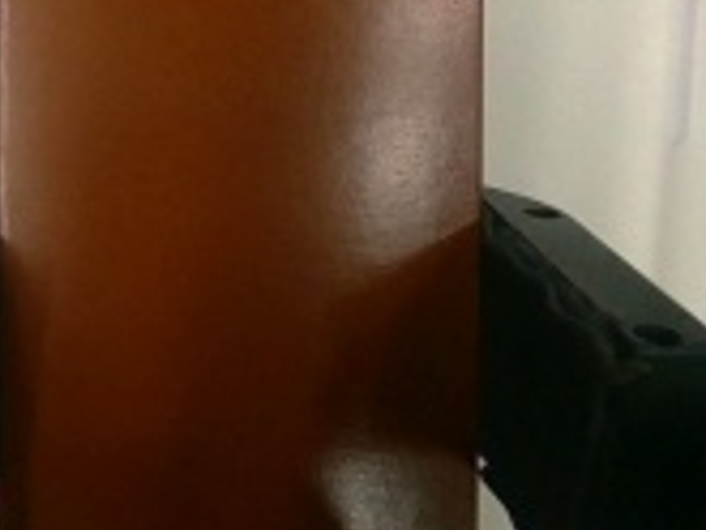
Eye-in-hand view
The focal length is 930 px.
[INFO] point <442, 344> → the long brown box at <233, 215> length: 23 mm.
[INFO] camera-to-long brown box at <233, 215> distance: 86 mm.
[INFO] point <327, 190> distance from point <489, 207>: 18 mm.
[INFO] depth at point <23, 254>: 82 mm.
